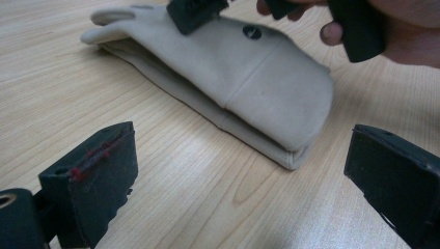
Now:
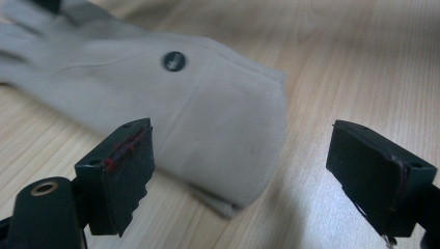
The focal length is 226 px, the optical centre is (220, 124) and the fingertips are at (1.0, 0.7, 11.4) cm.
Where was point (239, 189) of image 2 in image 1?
[292, 135]
